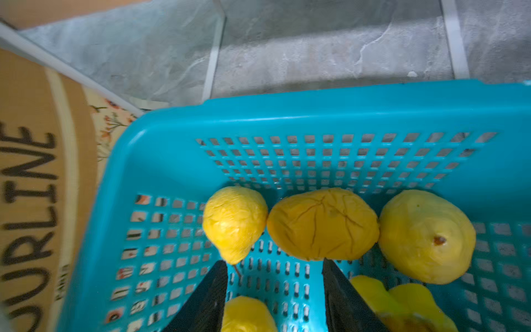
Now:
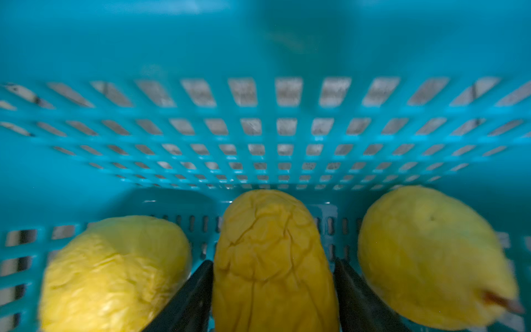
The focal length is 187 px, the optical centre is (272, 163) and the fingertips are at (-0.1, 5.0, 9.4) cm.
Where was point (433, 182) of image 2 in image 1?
[430, 188]
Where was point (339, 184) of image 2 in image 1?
[362, 188]
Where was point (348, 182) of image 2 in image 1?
[368, 186]
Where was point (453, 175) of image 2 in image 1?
[440, 183]
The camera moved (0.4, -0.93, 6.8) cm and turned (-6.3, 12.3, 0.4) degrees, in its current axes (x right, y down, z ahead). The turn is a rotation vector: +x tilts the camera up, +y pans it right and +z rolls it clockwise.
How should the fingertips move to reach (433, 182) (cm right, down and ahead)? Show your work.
Match in image 1: (430, 188)
Lens distortion: small
Without the rotation = (430, 188) rotated by (6.3, -12.3, -0.4) degrees = (370, 164)
Parallax in x = 370 - 433 = -63 px
Pixels from centre = 370 - 272 = 98 px
Depth = (focal length * move right - pixels from centre * move ahead) / parallax = (187 * 0.4 - 98 * 6.8) / (-63) = (74.8 - 666.4) / (-63) = -591.6 / (-63) = 9.4 cm
Right of the camera = (x - centre x) * depth / focal length = (433 - 272) * 9.4 / 187 = 8.1 cm
Down from the camera = (y - centre y) * depth / focal length = (182 - 163) * 9.4 / 187 = 1.0 cm
From the fingertips = (right, down, depth) - fingertips = (8.1, 1.0, 9.4) - (-0.1, 5.0, 9.4) = (8.2, -4.0, 0.0) cm
Would the fingertips close on that exact spot? no
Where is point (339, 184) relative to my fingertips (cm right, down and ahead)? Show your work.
Match in image 1: (362, 188)
Lens distortion: small
Without the rotation = (362, 188) rotated by (6.3, -12.3, -0.4) degrees = (316, 166)
Parallax in x = 316 - 339 = -23 px
Pixels from centre = 316 - 272 = 44 px
Depth = (focal length * move right - pixels from centre * move ahead) / parallax = (187 * 0.4 - 44 * 6.8) / (-23) = (74.8 - 299.2) / (-23) = -224.4 / (-23) = 9.8 cm
Right of the camera = (x - centre x) * depth / focal length = (339 - 272) * 9.8 / 187 = 3.5 cm
Down from the camera = (y - centre y) * depth / focal length = (184 - 163) * 9.8 / 187 = 1.1 cm
From the fingertips = (right, down, depth) - fingertips = (3.5, 1.1, 9.8) - (-0.1, 5.0, 9.4) = (3.6, -3.9, 0.4) cm
Would the fingertips close on that exact spot? no
